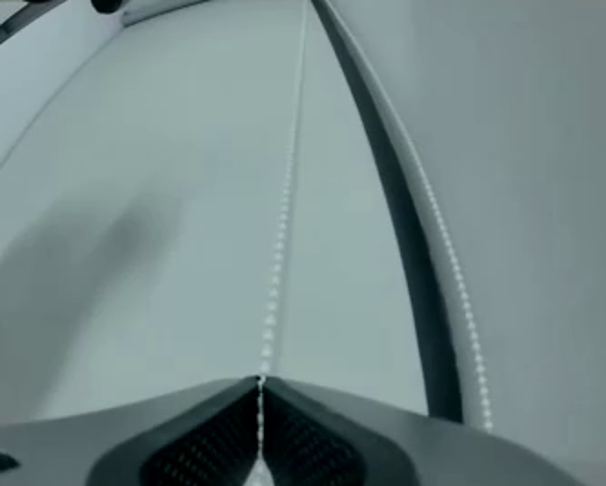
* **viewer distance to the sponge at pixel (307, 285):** Sponge not found.
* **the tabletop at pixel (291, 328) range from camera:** Not in the image.
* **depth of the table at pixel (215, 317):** No table visible.
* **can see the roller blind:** YES.
